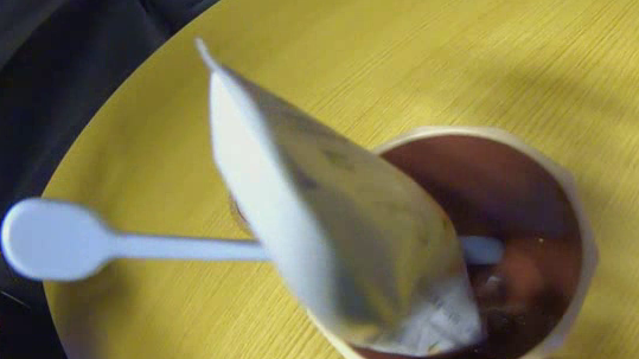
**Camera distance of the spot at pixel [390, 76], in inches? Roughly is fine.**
11

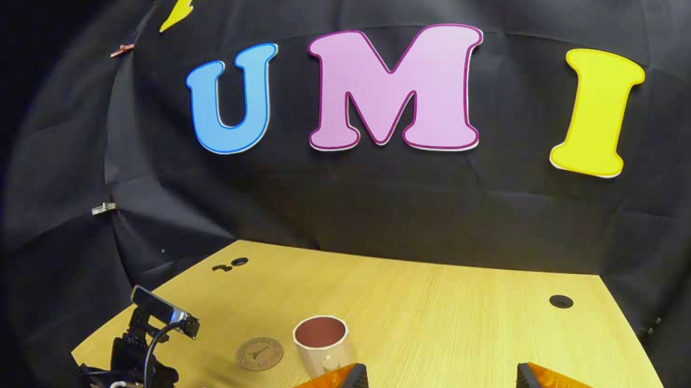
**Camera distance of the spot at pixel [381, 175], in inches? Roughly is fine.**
26

